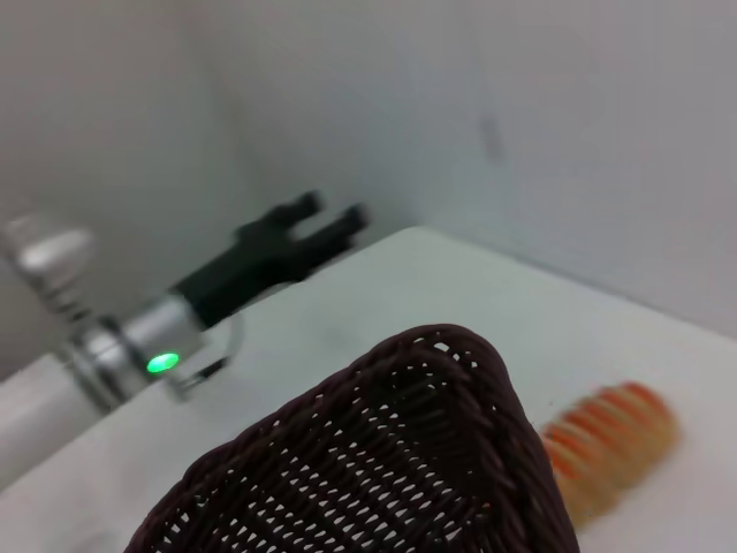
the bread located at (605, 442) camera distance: 44.8 centimetres.
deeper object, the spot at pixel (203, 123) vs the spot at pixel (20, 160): The spot at pixel (203, 123).
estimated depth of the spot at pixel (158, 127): 118.2 centimetres.
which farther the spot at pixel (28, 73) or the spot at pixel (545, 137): The spot at pixel (28, 73).
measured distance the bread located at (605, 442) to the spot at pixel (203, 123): 97.8 centimetres.
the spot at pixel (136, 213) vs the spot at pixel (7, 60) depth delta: 18.6 centimetres.
